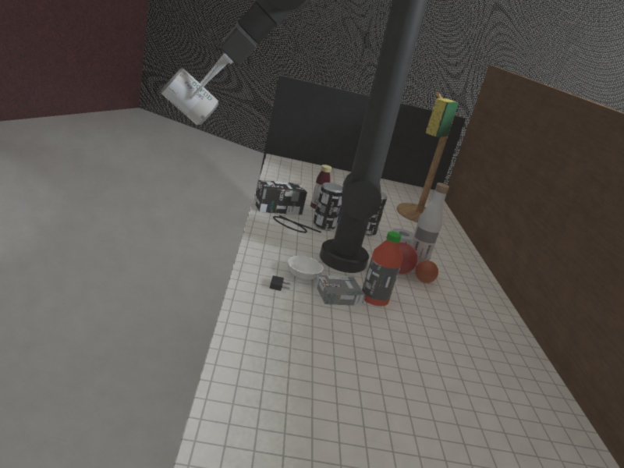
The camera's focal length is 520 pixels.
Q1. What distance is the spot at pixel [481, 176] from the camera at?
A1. Roughly 69.2 inches from the viewpoint.

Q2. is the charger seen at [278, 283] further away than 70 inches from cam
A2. no

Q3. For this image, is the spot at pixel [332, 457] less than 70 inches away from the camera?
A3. yes

